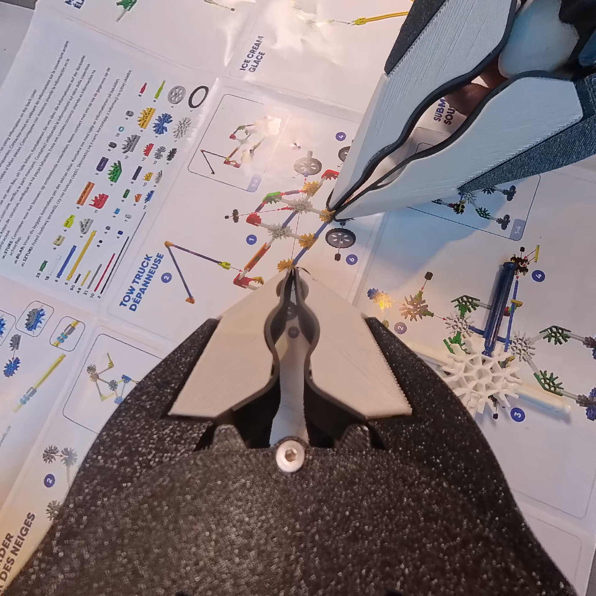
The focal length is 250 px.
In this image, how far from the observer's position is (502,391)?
0.423 feet

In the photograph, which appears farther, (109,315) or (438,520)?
(109,315)

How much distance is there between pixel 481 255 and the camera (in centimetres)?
14.7

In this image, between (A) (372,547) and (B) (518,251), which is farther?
(B) (518,251)

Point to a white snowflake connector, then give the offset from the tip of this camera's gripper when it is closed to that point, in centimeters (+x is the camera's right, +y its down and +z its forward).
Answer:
(480,377), offset (9.9, 5.8, -1.7)

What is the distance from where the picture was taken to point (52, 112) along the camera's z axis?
0.604ft

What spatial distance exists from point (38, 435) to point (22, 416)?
1.6cm

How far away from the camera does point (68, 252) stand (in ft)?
0.549

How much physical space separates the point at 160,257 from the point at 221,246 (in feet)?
0.132

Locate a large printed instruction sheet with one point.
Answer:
(180, 180)

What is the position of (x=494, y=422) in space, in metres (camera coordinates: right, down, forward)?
(0.103, 0.065, 0.132)

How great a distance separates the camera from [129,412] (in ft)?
0.210

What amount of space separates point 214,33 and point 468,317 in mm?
267

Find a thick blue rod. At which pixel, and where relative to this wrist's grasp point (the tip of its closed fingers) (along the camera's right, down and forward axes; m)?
(503,290), offset (0.114, 0.010, -0.014)

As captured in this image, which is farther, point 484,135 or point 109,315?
point 109,315

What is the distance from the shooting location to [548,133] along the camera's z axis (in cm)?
9.3

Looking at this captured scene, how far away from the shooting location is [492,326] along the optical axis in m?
0.135

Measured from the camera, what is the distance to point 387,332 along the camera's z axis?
9.2cm

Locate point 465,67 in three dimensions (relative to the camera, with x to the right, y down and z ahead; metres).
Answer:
(0.063, -0.087, 0.094)

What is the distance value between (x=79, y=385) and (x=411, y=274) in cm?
21.0
